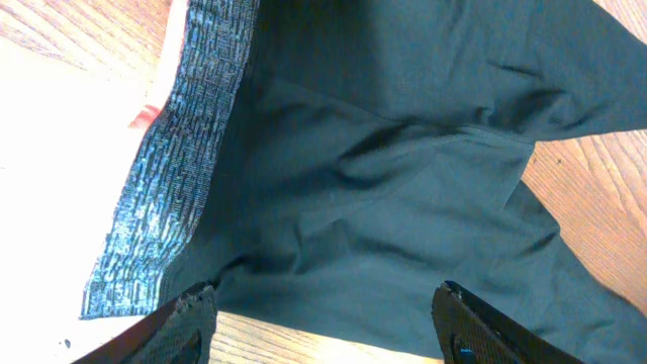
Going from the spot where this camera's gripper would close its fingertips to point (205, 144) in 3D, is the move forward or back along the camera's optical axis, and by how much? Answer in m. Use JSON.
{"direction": "forward", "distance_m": 0.069}

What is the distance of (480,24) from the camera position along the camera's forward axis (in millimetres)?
268

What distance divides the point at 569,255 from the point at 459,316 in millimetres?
383

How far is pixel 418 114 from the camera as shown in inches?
10.20

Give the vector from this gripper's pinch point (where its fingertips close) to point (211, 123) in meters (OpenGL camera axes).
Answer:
(-0.062, 0.066, -0.084)

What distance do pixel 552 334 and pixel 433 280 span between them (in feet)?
0.713

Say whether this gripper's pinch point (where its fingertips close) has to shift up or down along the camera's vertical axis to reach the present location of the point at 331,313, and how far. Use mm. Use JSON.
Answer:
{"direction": "down", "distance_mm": 70}

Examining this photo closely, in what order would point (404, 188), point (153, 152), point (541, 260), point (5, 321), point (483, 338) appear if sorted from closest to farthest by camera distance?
1. point (483, 338)
2. point (153, 152)
3. point (5, 321)
4. point (404, 188)
5. point (541, 260)

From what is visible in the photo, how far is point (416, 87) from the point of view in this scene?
254 millimetres

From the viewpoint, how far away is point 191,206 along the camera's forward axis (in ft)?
0.500

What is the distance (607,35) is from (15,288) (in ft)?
1.716

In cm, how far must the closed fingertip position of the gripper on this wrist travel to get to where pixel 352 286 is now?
17.5

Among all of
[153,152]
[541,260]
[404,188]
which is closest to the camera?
[153,152]

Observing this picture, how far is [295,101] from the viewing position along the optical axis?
21.8cm

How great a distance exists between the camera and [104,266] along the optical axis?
0.150 metres

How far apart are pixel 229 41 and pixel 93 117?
8.5cm

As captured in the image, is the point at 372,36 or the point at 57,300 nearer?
the point at 57,300

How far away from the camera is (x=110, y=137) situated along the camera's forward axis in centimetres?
18.1

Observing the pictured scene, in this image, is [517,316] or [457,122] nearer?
[457,122]

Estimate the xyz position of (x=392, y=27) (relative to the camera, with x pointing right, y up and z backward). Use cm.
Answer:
(4.8, 11.2, -23.7)

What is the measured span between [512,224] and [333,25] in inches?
10.06

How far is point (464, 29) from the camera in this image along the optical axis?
0.262m

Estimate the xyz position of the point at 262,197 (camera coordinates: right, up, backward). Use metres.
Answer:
(-0.043, -0.010, -0.220)

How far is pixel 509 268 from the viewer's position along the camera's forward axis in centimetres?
33.4

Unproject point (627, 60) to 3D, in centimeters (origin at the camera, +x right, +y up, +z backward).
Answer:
(32.5, 13.2, -35.2)

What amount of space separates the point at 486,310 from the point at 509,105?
0.271 meters

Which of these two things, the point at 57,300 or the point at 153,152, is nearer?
the point at 153,152
